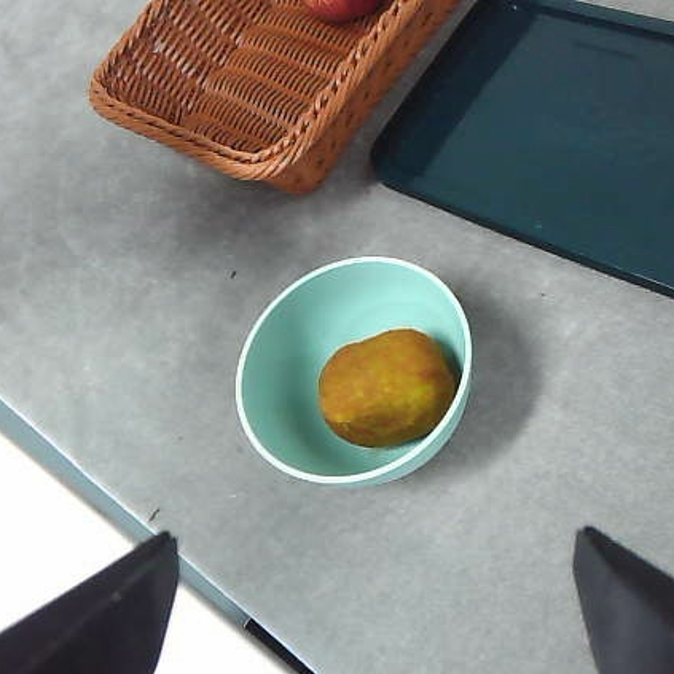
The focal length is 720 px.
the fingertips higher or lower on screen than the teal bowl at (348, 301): Lower.
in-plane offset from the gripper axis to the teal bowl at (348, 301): Left by 1.6 centimeters; down by 3.0 centimeters.
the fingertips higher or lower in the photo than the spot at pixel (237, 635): Higher.
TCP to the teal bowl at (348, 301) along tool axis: 27.7 centimeters.
